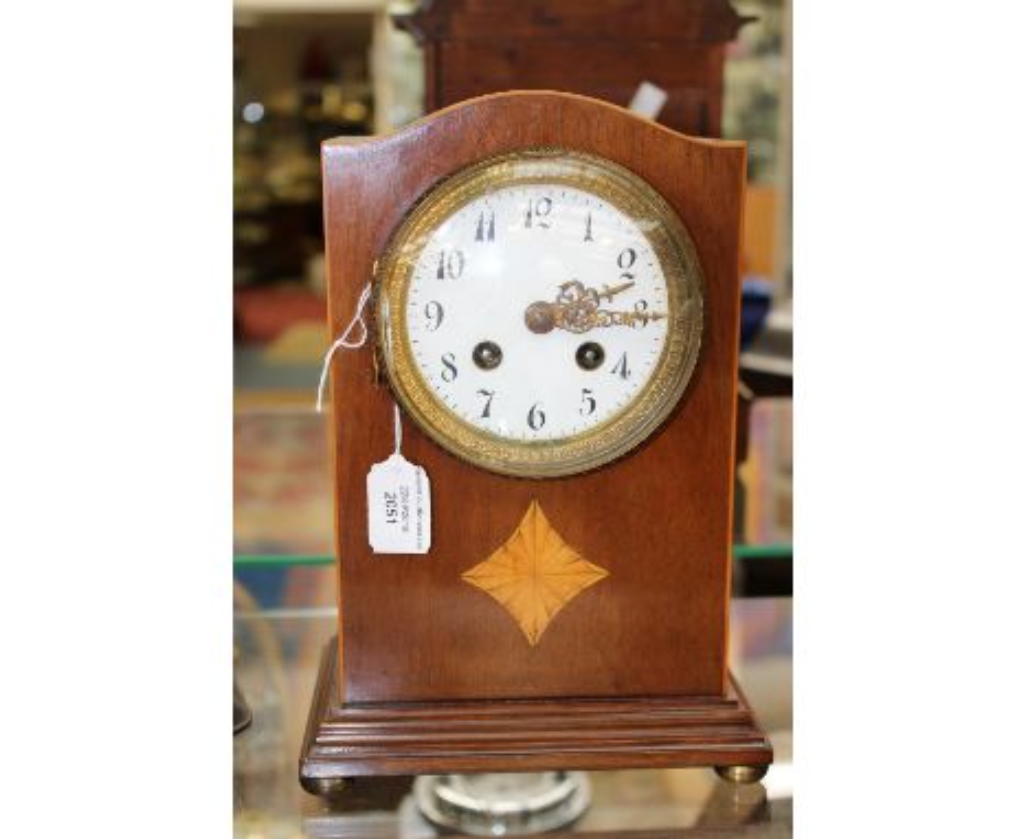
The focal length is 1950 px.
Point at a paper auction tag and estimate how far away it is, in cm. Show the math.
Position in the image: (398, 508)
Opposite edges: (394, 455), (403, 552)
Apparent size = sqrt((403 - 394)^2 + (552 - 455)^2) = 97 px
Actual size: about 4.0 cm
Distance = focal length * actual size / apparent size = 1950 * 4.0 / 97 = 80.4 cm
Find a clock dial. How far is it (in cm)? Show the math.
Position in the image: (541, 312)
Opposite edges: (420, 420), (662, 203)
Apparent size = sqrt((662 - 420)^2 + (420 - 203)^2) = 325 px
Actual size: about 13.3 cm
Distance = focal length * actual size / apparent size = 1950 * 13.3 / 325 = 79.8 cm
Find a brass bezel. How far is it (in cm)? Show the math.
Position in the image: (662, 374)
Opposite edges: (486, 466), (605, 159)
Apparent size = sqrt((605 - 486)^2 + (466 - 159)^2) = 329 px
Actual size: about 13.5 cm
Distance = focal length * actual size / apparent size = 1950 * 13.5 / 329 = 80.0 cm
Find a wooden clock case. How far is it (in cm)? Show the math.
Position in the image: (611, 515)
Opposite edges: (532, 765), (539, 93)
Apparent size = sqrt((539 - 532)^2 + (765 - 93)^2) = 672 px
Actual size: about 28.3 cm
Distance = focal length * actual size / apparent size = 1950 * 28.3 / 672 = 82.1 cm
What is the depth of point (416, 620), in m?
0.82
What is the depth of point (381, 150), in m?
0.79
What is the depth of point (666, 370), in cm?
80.7
